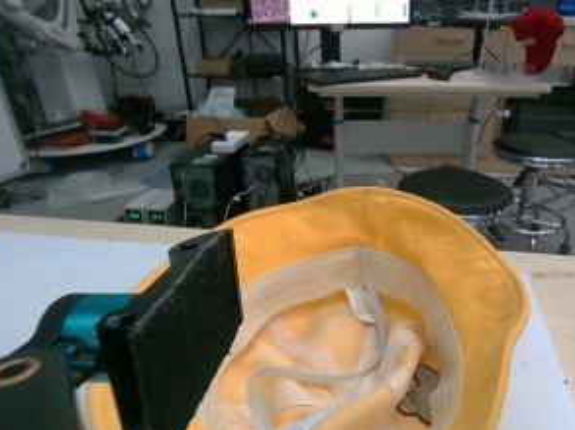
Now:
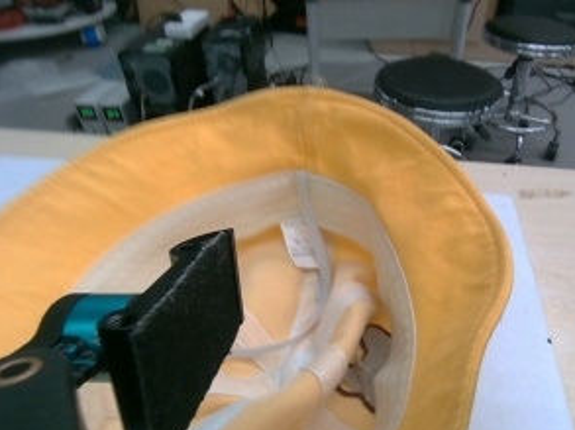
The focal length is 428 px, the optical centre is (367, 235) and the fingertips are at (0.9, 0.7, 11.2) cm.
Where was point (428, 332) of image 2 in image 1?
[470, 352]
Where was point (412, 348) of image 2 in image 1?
[459, 366]
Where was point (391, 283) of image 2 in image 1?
[438, 325]
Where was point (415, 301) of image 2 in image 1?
[458, 333]
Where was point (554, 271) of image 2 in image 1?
[567, 335]
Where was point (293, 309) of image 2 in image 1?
[359, 351]
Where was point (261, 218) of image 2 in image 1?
[332, 283]
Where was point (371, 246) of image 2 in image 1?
[420, 302]
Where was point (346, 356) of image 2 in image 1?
[408, 375]
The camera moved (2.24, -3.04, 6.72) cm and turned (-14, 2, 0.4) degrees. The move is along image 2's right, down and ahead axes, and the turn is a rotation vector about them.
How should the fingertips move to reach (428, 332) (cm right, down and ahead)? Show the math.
Same point in image 1: (470, 352)
Lens distortion: small
With the camera's turn undone = (470, 352) rotated by (14, -2, -0.4) degrees = (451, 244)
Shift in y = 244 − 332 = -88 px
Pixels from centre = 244 − 235 = 9 px
Depth = (focal length × move down − pixels from centre × move ahead) ÷ shift = (428 × (-3.04) − 9 × 6.72) ÷ (-88) = (-1301.12 − 60.48) ÷ (-88) = -1361.6 ÷ (-88) = 15.5 cm
Right of the camera = (x − centre x) × depth ÷ focal length = (428 − 367) × 15.5 ÷ 428 = 2.2 cm
Down from the camera = (y − centre y) × depth ÷ focal length = (332 − 235) × 15.5 ÷ 428 = 3.5 cm
From the fingertips = (right, down, depth) − fingertips = (2.2, 3.5, 15.5) − (0.9, 0.7, 11.2) = (1.3, 2.8, 4.3) cm
Between the fingers? no
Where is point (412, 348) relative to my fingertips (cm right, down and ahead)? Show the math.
Same point in image 1: (459, 366)
Lens distortion: small
With the camera's turn undone = (459, 366) rotated by (14, -2, -0.4) degrees = (440, 257)
Shift in y = 257 − 348 = -91 px
Pixels from centre = 257 − 235 = 22 px
Depth = (focal length × move down − pixels from centre × move ahead) ÷ shift = (428 × (-3.04) − 22 × 6.72) ÷ (-91) = (-1301.12 − 147.84) ÷ (-91) = -1448.96 ÷ (-91) = 15.9 cm
Right of the camera = (x − centre x) × depth ÷ focal length = (412 − 367) × 15.9 ÷ 428 = 1.7 cm
Down from the camera = (y − centre y) × depth ÷ focal length = (348 − 235) × 15.9 ÷ 428 = 4.2 cm
From the fingertips = (right, down, depth) − fingertips = (1.7, 4.2, 15.9) − (0.9, 0.7, 11.2) = (0.8, 3.5, 4.7) cm
Between the fingers? no
